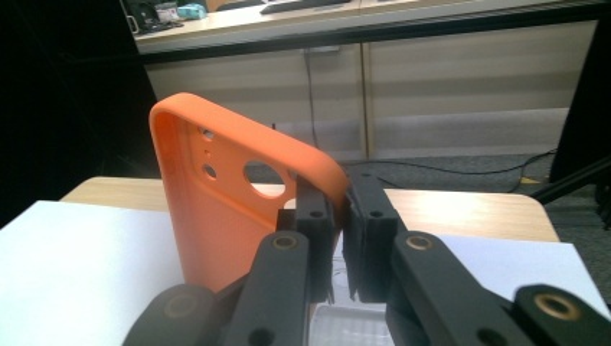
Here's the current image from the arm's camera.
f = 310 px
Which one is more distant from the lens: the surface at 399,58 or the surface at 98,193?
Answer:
The surface at 399,58 is the farther one.
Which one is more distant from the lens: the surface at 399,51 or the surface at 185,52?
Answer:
The surface at 399,51 is the farther one.
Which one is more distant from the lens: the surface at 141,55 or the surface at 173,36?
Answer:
The surface at 173,36 is the farther one.
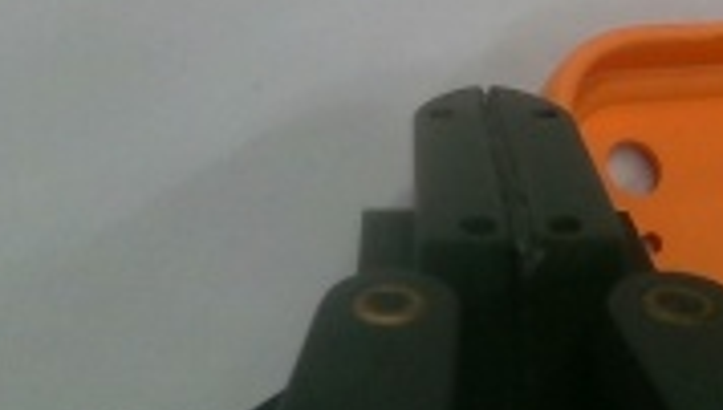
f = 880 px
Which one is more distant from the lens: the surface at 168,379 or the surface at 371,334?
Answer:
The surface at 168,379 is the farther one.
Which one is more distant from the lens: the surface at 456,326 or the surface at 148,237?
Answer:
The surface at 148,237 is the farther one.
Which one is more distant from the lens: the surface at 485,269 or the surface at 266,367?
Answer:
The surface at 266,367 is the farther one.
